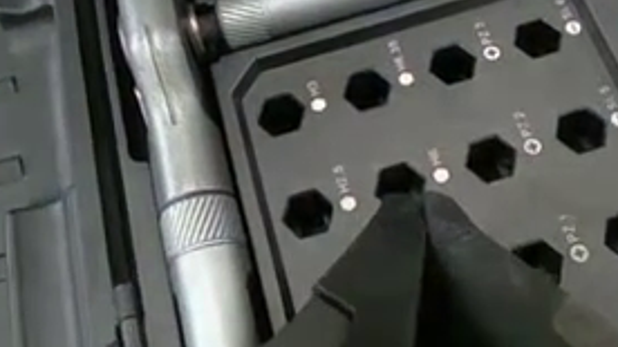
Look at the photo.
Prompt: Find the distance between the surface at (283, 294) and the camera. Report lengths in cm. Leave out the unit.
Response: 11.4

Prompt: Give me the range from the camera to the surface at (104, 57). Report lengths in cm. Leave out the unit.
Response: 13.6

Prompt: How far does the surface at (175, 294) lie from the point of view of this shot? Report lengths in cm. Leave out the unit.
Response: 11.6

